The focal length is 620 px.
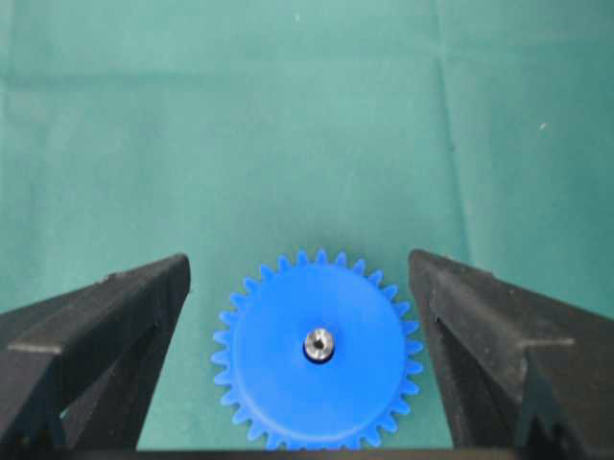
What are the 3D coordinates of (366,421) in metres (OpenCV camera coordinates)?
(0.025, 0.073, 0.251)

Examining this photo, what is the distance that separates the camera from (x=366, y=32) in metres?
0.344

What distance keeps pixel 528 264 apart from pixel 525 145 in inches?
2.49

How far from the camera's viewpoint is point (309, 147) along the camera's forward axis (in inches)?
12.80

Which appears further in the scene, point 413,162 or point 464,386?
point 413,162

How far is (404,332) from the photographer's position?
10.53 inches

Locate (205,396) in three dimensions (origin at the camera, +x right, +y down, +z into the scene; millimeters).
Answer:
(-46, 75, 297)

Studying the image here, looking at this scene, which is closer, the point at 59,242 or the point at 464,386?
the point at 464,386

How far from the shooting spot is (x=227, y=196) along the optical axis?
0.319 m

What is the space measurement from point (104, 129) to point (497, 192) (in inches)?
8.16

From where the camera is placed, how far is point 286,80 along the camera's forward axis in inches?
13.22

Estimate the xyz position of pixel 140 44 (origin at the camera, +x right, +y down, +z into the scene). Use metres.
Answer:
(-0.090, -0.108, 0.345)

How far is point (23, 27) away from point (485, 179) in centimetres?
26.9

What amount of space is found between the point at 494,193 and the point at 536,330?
9.17 inches

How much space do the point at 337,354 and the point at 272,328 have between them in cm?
2.9

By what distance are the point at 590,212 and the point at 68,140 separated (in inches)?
10.71

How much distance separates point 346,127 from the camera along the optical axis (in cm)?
32.7

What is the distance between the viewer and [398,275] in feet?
1.012

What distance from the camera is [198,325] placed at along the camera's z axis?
0.305 m

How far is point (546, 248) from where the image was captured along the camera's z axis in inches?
12.15

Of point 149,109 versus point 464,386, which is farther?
point 149,109
